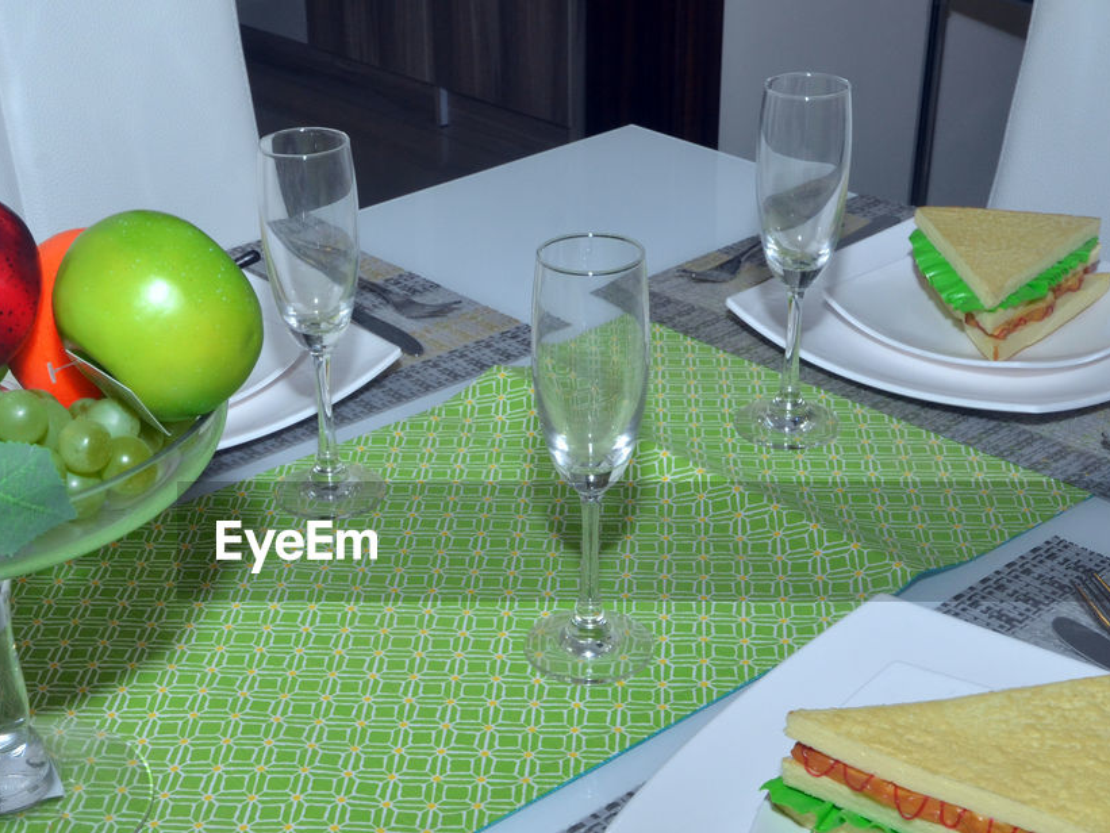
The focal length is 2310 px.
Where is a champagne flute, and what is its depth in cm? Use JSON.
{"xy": [590, 427], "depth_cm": 99.4}
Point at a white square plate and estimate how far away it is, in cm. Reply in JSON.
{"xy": [978, 379], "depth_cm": 129.5}
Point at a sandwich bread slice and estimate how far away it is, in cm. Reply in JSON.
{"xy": [1003, 801], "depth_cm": 87.8}
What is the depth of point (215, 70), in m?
1.764
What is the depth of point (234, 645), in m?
1.097
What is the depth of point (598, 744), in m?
1.014
